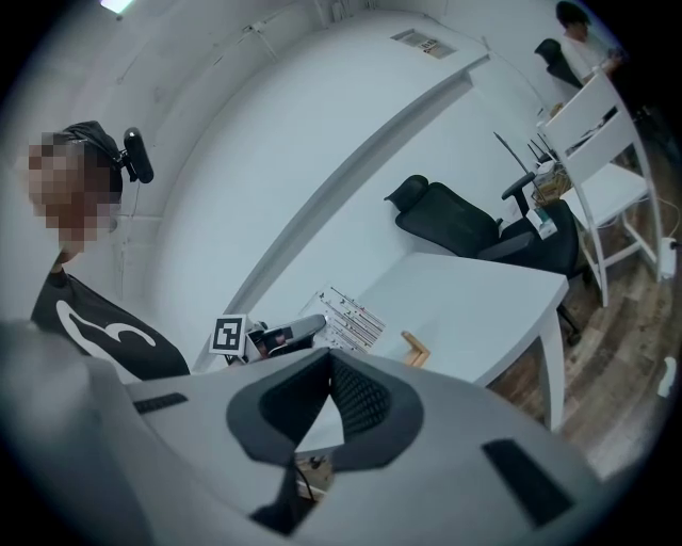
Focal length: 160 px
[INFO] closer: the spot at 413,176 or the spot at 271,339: spot at 271,339
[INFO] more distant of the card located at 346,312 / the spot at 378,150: spot at 378,150
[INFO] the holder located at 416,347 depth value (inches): 10.2
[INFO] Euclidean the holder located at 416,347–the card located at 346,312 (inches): 5.6
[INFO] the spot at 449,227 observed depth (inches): 29.0
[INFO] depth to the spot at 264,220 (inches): 42.0
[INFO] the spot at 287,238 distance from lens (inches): 46.1
